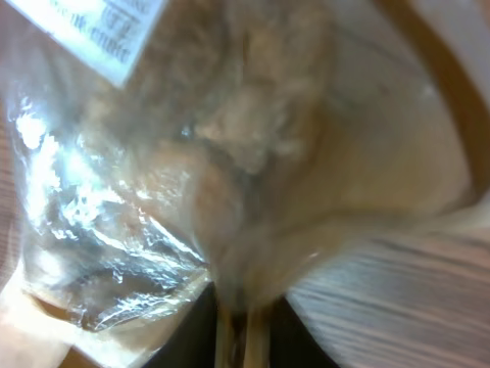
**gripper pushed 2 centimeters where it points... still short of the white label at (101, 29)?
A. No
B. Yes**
B

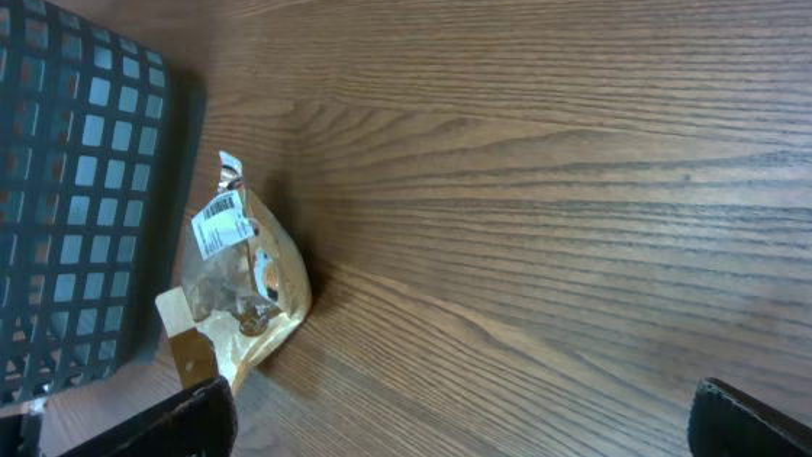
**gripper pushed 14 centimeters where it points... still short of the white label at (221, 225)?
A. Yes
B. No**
A

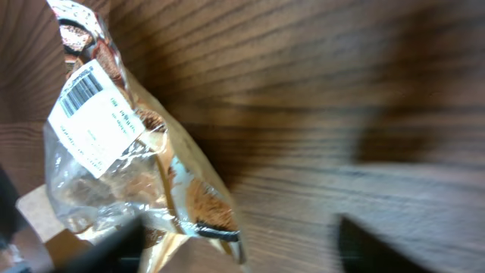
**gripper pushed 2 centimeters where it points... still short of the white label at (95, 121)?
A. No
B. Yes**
B

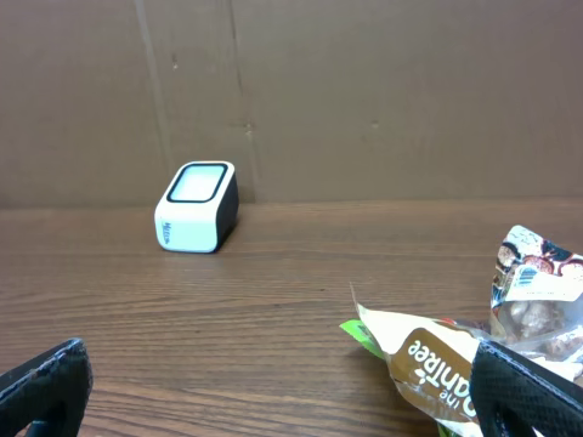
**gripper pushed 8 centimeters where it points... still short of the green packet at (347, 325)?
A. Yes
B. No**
A

